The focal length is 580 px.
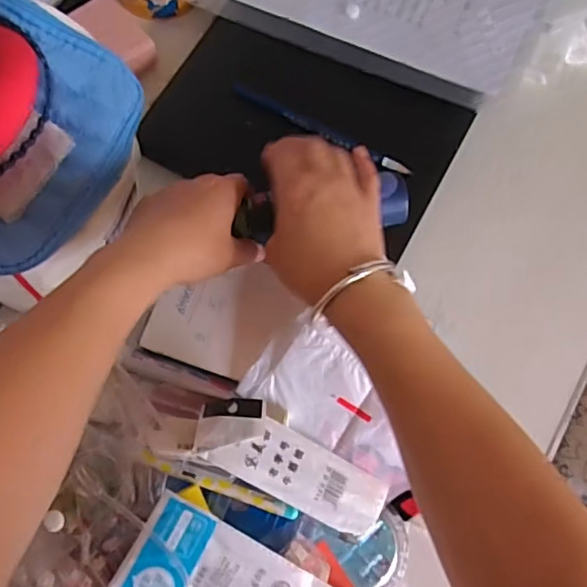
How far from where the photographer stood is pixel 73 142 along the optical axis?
1.320 feet

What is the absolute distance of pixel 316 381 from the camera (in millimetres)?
442

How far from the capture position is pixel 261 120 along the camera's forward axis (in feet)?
1.690

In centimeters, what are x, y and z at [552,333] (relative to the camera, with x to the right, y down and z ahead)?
(22.1, 3.5, 50.0)

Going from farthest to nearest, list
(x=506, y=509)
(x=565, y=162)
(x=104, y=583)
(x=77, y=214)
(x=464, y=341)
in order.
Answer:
(x=565, y=162)
(x=464, y=341)
(x=77, y=214)
(x=104, y=583)
(x=506, y=509)

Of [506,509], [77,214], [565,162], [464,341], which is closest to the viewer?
[506,509]

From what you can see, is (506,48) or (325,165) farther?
(506,48)

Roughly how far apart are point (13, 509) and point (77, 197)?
0.237 metres

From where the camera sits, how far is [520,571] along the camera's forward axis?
256 millimetres

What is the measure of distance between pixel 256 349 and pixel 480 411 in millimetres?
205

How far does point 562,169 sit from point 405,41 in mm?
189

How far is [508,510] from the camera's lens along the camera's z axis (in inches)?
10.54

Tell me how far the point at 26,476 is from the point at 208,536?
6.29 inches

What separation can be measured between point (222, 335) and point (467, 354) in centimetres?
20.1

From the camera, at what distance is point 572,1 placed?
519mm

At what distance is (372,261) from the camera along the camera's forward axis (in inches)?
14.26

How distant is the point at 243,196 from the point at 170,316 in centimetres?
11.9

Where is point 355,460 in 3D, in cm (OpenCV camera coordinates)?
(4.8, 12.8, 44.3)

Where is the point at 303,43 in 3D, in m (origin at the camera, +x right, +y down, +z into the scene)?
(0.008, -0.220, 0.520)

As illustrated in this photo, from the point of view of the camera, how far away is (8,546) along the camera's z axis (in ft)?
0.762

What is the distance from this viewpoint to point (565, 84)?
1.880 feet

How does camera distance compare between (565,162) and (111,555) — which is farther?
(565,162)

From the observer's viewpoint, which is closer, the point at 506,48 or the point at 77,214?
the point at 77,214
